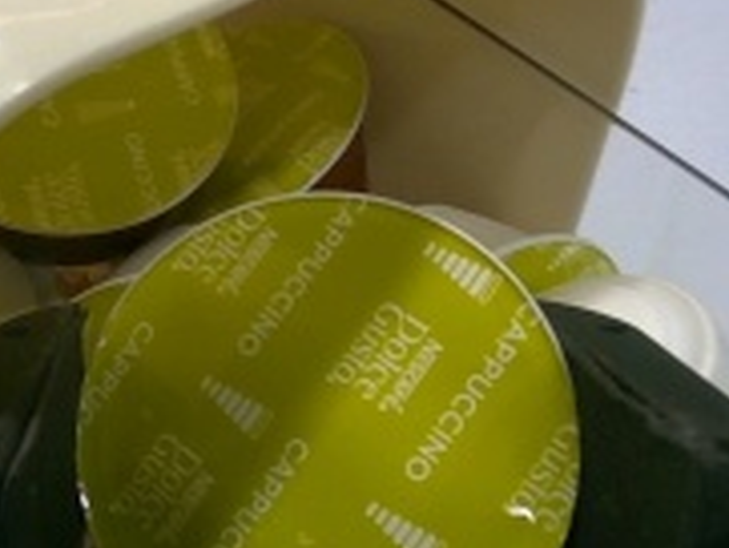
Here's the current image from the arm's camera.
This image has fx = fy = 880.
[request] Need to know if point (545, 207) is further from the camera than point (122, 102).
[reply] yes
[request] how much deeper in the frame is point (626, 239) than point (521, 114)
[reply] 0.208 m
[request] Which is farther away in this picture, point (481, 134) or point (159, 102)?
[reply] point (481, 134)
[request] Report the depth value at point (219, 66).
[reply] 0.139 m
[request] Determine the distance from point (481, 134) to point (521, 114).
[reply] 0.009 m
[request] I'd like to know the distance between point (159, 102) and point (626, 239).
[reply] 0.263 m
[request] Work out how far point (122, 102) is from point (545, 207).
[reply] 0.074 m
